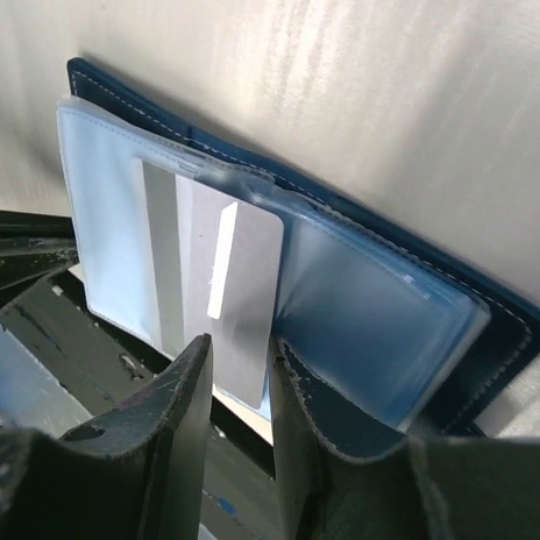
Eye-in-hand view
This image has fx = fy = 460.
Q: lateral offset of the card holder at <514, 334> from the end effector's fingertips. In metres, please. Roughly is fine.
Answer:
Right by 0.06 metres.
